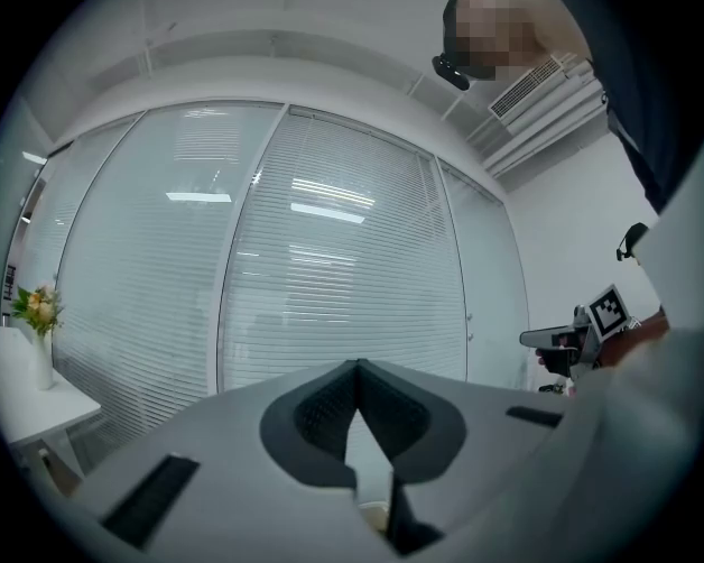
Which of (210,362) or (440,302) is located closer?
(210,362)

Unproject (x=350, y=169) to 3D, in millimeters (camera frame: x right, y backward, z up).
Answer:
(-8, -644, 476)

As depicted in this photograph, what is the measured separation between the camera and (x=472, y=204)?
98.4cm

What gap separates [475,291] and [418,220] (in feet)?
1.675

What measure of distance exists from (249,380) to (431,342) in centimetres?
67.5

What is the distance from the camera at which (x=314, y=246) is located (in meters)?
0.541

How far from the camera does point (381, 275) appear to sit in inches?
24.18

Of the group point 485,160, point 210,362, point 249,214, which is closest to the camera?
point 210,362

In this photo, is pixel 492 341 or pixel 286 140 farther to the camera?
pixel 492 341

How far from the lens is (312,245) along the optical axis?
539 mm

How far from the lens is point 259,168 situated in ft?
1.647

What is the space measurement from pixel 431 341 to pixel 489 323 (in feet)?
1.678

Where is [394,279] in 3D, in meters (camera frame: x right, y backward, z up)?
(0.159, -0.629, 0.006)

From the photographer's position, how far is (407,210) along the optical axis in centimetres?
71.9

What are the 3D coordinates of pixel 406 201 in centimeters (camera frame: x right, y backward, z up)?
(25.5, -72.9, 37.8)

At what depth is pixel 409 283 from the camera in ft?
2.150

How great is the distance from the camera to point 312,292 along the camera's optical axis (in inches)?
20.41

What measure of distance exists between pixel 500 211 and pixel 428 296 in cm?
138.7

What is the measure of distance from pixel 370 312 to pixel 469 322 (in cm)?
56.9

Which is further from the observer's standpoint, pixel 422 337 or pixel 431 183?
pixel 431 183

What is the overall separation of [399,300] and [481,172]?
5.290 feet

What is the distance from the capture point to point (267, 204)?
0.500m

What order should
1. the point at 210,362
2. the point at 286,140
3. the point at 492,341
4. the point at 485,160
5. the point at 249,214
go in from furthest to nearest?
the point at 485,160, the point at 492,341, the point at 286,140, the point at 249,214, the point at 210,362
